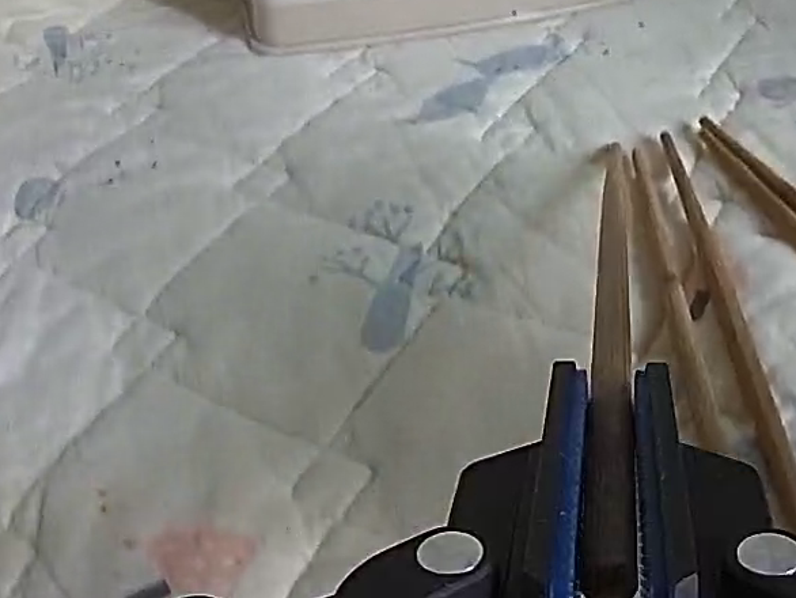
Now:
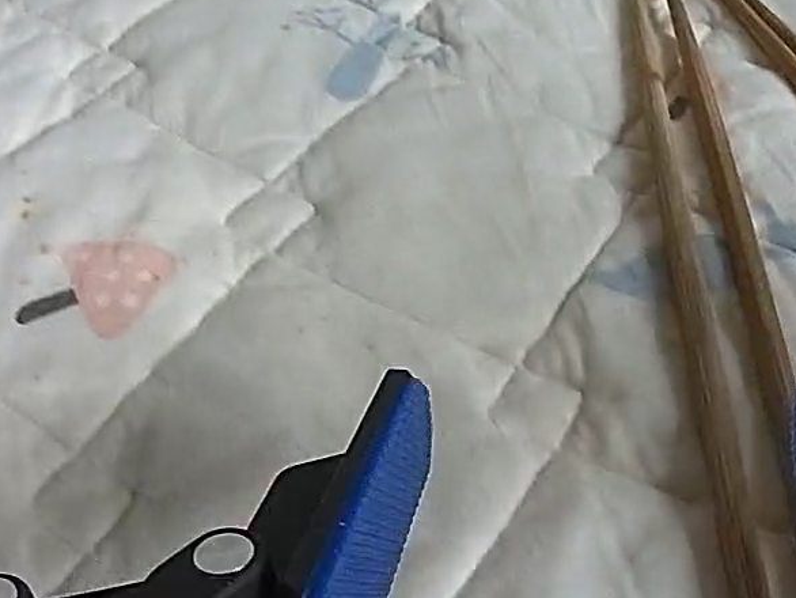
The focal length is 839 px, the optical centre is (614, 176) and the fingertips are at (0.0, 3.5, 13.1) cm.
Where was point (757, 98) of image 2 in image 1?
[773, 279]
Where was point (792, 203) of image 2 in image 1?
out of view
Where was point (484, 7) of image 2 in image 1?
[499, 222]
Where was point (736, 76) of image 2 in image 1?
[751, 256]
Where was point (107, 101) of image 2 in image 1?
[155, 375]
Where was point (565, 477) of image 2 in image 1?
out of view
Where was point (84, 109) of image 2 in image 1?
[135, 386]
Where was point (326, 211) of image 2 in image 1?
[382, 472]
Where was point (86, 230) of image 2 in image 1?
[164, 520]
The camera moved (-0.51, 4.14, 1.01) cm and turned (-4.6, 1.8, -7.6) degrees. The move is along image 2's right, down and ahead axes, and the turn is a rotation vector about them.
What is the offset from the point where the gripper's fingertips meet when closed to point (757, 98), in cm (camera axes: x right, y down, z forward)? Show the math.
Match in image 1: (773, 279)
Lens distortion: small
With the camera's turn undone = (773, 279) rotated by (4.6, -1.8, 7.6) degrees = (734, 229)
Shift in y = 229 − 98 = 131 px
Pixels from centre = 229 − 176 = 53 px
Depth = (focal length × move down − pixels from centre × move ahead) ÷ shift = (839 × 4.14 − 53 × 1.01) ÷ 131 = (3473.46 − 53.53) ÷ 131 = 3419.93 ÷ 131 = 26.1 cm
Right of the camera = (x − centre x) × depth ÷ focal length = (757 − 614) × 26.1 ÷ 839 = 4.4 cm
Down from the camera = (y − centre y) × depth ÷ focal length = (98 − 176) × 26.1 ÷ 839 = -2.4 cm
Offset = (right, down, depth) − fingertips = (4.4, -2.4, 26.1) − (0.0, 3.5, 13.1) = (4.4, -5.9, 13.0) cm
If I closed now, would that point be between the fingertips? no
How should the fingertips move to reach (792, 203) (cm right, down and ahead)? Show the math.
Match in image 1: out of view, so can't triangulate
Depth by eye ≈ 22.9 cm
Right of the camera = (x − centre x) × depth ÷ focal length = (792 − 614) × 22.9 ÷ 839 = 4.9 cm
Down from the camera = (y − centre y) × depth ÷ focal length = (203 − 176) × 22.9 ÷ 839 = 0.7 cm
Offset = (right, down, depth) − fingertips = (4.9, 0.7, 22.9) − (0.0, 3.5, 13.1) = (4.9, -2.8, 9.8) cm
If I closed now, would that point be between the fingertips? no
